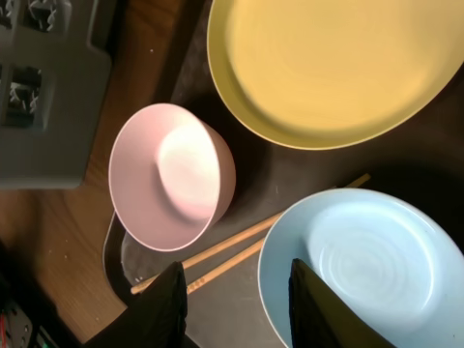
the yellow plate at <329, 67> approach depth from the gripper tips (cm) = 17.1
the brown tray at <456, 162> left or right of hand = right
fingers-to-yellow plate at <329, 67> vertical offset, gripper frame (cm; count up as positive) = +4.6
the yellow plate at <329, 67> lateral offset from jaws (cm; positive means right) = +7.1
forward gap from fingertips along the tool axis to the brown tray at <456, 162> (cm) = 10.9
